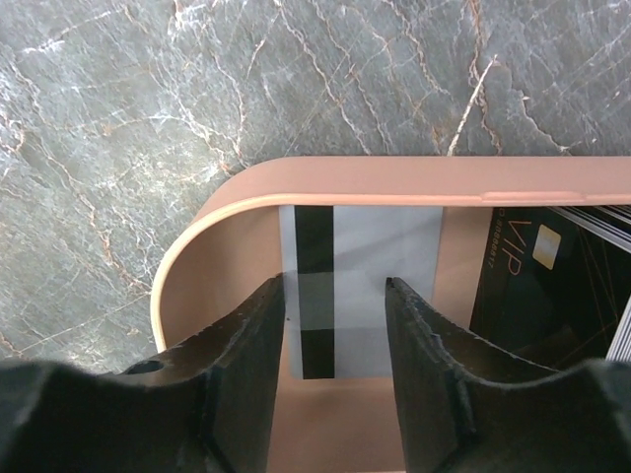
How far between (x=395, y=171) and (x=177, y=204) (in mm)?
75

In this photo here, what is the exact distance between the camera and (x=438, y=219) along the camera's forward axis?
5.70 inches

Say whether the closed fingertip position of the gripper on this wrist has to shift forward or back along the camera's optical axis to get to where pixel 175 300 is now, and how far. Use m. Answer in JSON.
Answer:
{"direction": "back", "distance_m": 0.030}

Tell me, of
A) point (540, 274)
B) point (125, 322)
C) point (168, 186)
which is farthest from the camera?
point (125, 322)

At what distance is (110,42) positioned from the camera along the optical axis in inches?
4.89

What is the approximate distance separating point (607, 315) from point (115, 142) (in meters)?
0.147

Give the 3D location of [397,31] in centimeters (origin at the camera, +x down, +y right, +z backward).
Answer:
(-5.9, 2.4, -12.2)

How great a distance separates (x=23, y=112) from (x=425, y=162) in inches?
4.80

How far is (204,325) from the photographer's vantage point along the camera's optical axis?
0.462 ft

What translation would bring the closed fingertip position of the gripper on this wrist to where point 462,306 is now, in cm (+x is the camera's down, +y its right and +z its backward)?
(1.0, 4.9, -1.0)

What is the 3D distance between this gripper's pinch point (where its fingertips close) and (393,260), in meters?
0.023

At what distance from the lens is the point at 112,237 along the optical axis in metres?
0.151

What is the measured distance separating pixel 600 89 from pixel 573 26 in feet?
0.072

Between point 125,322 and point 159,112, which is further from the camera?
point 125,322

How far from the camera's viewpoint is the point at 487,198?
97mm

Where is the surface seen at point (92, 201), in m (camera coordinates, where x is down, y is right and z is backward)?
(-0.012, -0.074, -0.145)

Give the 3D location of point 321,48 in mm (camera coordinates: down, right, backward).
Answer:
(-55, 2, -124)

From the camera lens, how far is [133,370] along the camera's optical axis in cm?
7.3

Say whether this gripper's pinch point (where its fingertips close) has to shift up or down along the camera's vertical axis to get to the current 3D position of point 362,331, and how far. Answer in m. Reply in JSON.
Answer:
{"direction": "down", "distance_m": 0.020}

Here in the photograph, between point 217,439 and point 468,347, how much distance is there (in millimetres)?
50

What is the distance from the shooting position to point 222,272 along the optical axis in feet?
0.483

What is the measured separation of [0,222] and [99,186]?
0.038m

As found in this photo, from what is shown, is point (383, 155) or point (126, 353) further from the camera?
point (126, 353)

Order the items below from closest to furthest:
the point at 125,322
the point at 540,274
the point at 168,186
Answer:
1. the point at 540,274
2. the point at 168,186
3. the point at 125,322

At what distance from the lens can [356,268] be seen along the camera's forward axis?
154mm

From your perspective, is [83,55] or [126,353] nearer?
[83,55]

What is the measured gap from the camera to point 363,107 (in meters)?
0.131
